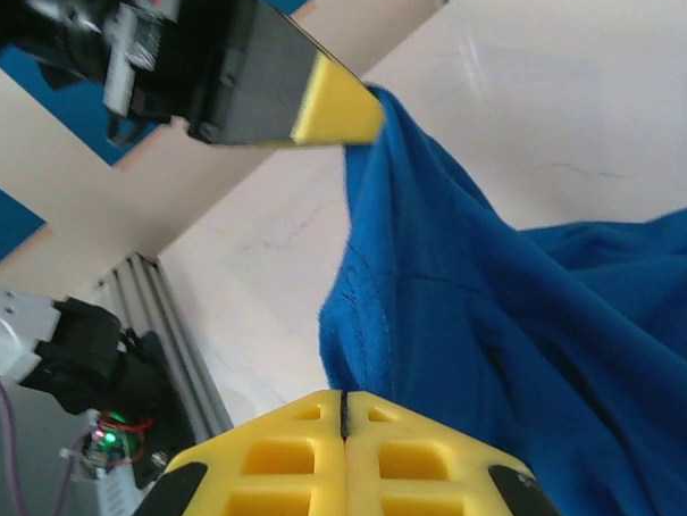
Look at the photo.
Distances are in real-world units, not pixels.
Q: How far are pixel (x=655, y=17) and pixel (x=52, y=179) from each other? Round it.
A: Roughly 79 cm.
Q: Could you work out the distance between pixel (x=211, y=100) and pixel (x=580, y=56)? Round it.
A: Best guess: 50 cm.
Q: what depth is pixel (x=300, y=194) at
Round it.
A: It's about 61 cm away.
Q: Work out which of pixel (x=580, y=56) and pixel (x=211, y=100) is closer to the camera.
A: Looks like pixel (x=211, y=100).
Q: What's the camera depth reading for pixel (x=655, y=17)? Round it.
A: It's 50 cm away.
